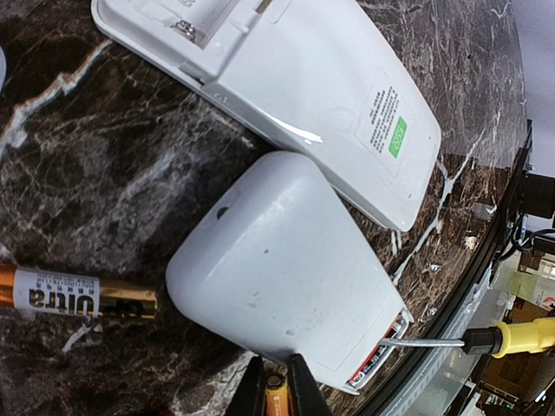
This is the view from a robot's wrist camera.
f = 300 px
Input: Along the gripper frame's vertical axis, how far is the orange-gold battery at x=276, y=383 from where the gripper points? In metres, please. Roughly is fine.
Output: Move the gripper 0.02 m down.
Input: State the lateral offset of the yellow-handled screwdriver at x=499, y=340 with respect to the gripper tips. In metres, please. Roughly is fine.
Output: Best guess: 0.11 m right.
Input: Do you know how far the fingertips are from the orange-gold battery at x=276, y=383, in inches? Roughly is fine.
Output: 1 in away.
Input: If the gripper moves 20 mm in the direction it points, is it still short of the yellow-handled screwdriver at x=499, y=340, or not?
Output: no
